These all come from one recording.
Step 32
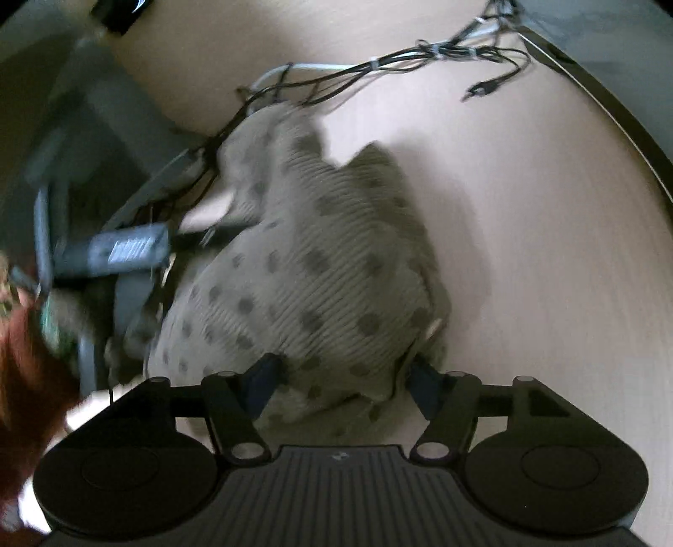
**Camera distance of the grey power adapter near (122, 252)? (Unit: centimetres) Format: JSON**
{"result_cm": 14.9}

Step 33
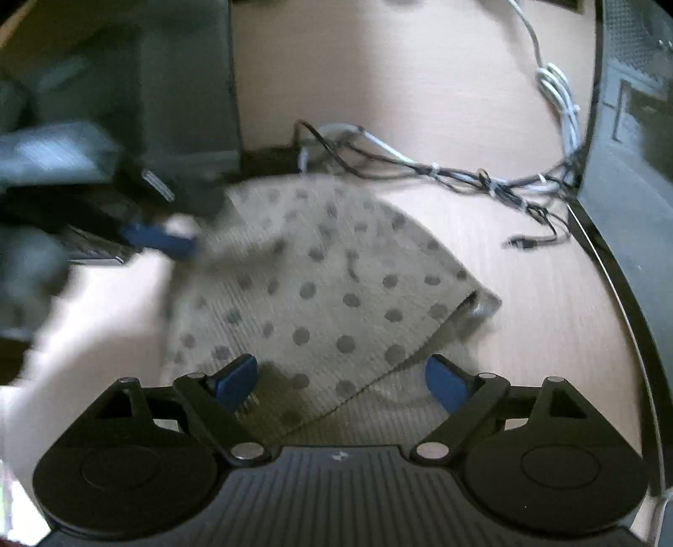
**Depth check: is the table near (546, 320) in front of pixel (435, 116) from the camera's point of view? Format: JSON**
{"result": true}

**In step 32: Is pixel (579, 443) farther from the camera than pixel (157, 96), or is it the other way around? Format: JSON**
{"result": "pixel (157, 96)"}

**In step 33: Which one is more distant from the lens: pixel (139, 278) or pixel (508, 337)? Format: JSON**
{"result": "pixel (139, 278)"}

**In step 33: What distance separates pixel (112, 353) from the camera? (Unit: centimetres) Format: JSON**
{"result_cm": 21.5}

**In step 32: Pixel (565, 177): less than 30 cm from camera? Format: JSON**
{"result": true}

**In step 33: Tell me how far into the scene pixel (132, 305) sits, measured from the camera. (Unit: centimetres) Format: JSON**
{"result_cm": 25.6}

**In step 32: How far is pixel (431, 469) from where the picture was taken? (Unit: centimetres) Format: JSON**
{"result_cm": 5.0}

